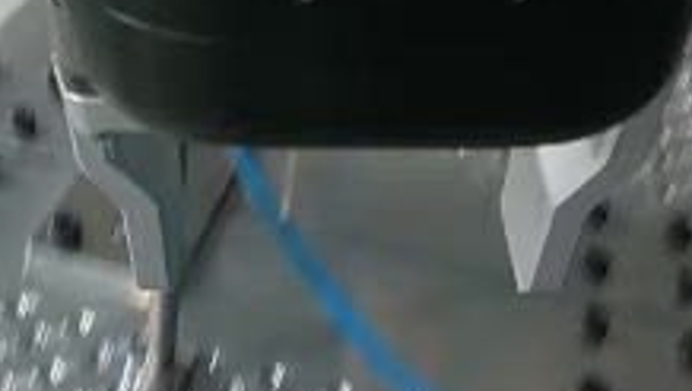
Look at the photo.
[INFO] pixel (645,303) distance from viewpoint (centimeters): 33.0
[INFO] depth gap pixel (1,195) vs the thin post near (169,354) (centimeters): 6.1
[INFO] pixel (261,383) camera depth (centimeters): 27.7
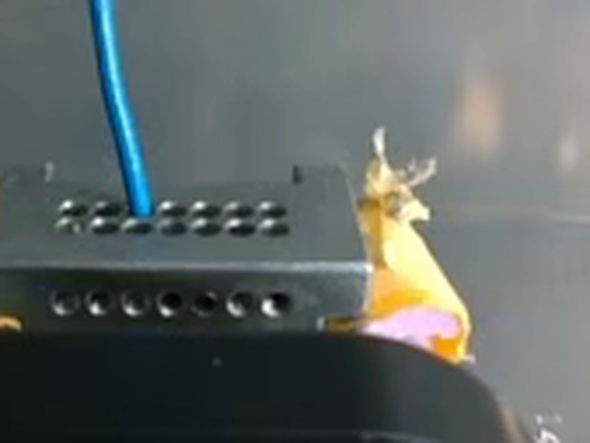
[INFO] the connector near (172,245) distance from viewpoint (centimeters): 11.1
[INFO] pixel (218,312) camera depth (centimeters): 11.1
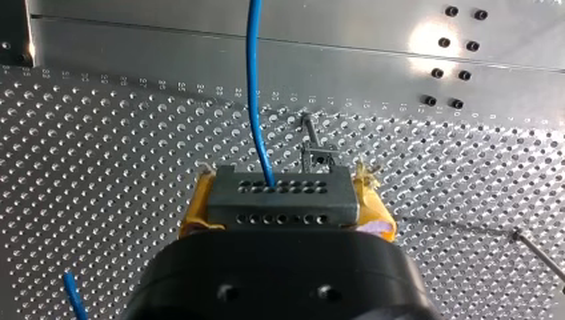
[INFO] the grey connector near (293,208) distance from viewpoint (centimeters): 10.9
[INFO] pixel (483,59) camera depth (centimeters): 41.8
